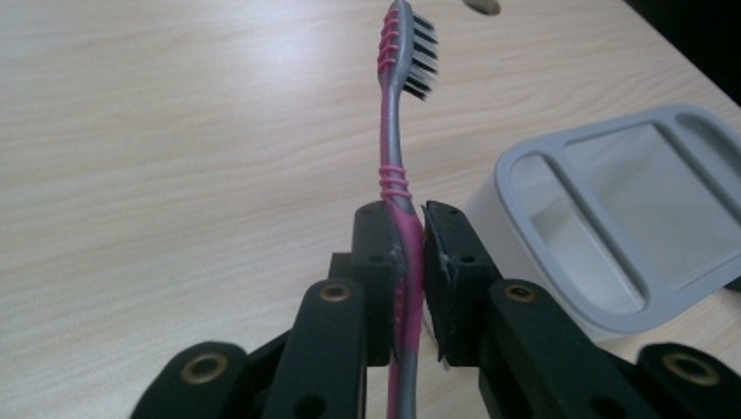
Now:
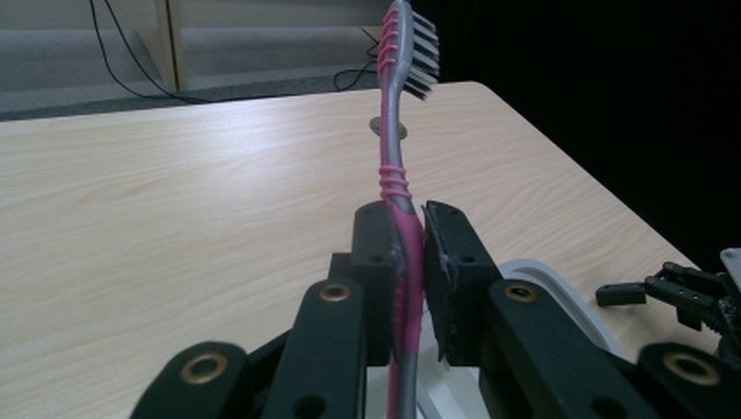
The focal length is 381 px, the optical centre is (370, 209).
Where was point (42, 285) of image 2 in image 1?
[151, 118]
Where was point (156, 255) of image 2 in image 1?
[253, 103]
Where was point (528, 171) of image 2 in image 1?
[632, 62]
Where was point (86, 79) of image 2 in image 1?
out of view
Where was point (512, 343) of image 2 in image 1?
on the gripper
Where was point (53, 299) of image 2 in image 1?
[162, 132]
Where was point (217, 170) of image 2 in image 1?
[305, 27]
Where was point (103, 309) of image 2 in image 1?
[210, 147]
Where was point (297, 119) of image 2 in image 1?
out of view
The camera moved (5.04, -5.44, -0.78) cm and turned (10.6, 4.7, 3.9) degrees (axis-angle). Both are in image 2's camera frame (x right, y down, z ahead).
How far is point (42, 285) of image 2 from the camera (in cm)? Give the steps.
Same point in image 1: (151, 118)
Lens distortion: small
Without the rotation = (151, 118) rotated by (-10.6, -4.7, -3.9) degrees = (110, 204)
Parallax in y = 204 − 285 = -81 px
Pixels from centre = 204 − 209 = -5 px
Depth = (focal length × move down − pixels from centre × move ahead) ÷ parallax = (381 × (-5.44) − (-5) × (-0.78)) ÷ (-81) = (-2072.64 − 3.9) ÷ (-81) = -2076.54 ÷ (-81) = 25.6 cm
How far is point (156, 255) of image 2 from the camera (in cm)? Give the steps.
Same point in image 1: (253, 103)
Lens distortion: small
Without the rotation = (253, 103) rotated by (-10.6, -4.7, -3.9) degrees = (218, 183)
Parallax in y = 183 − 255 = -72 px
Pixels from centre = 183 − 209 = -26 px
Depth = (focal length × move down − pixels from centre × move ahead) ÷ parallax = (381 × (-5.44) − (-26) × (-0.78)) ÷ (-72) = (-2072.64 − 20.28) ÷ (-72) = -2092.92 ÷ (-72) = 29.1 cm
